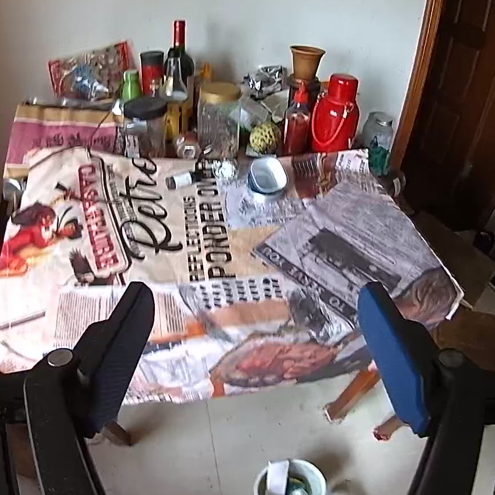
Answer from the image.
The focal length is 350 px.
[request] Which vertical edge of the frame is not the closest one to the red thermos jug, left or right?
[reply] Left.
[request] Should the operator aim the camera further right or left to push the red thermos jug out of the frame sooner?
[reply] Left.
